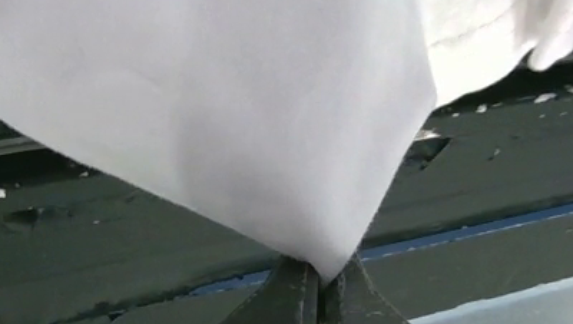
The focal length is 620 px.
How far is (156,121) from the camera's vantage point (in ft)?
0.503

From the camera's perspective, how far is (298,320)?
9.1 centimetres

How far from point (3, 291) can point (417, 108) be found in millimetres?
138

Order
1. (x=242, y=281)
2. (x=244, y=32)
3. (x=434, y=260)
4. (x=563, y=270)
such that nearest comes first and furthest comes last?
(x=244, y=32), (x=242, y=281), (x=434, y=260), (x=563, y=270)

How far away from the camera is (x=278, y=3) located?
14.2cm

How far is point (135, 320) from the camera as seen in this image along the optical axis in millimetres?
220

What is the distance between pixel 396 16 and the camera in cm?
15.3

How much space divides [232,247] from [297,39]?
9.0 centimetres

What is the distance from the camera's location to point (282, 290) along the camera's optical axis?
10.6cm

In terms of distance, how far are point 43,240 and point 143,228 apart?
29 millimetres

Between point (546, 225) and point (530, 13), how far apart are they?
11.2cm

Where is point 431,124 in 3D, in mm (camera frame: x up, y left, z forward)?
(12, -47, 198)

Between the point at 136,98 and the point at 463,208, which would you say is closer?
the point at 136,98

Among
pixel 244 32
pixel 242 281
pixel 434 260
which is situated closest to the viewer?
pixel 244 32

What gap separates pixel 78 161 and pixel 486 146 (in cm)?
13.4

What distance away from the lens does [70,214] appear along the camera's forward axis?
18.2 cm

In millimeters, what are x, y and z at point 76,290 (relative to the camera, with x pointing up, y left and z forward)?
(-42, 68, 204)

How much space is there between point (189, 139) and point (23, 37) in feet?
0.141

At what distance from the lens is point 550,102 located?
206 millimetres

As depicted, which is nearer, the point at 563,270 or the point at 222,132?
the point at 222,132

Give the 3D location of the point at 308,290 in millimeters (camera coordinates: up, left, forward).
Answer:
(-22, -4, 106)

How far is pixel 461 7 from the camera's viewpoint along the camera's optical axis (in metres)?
0.166
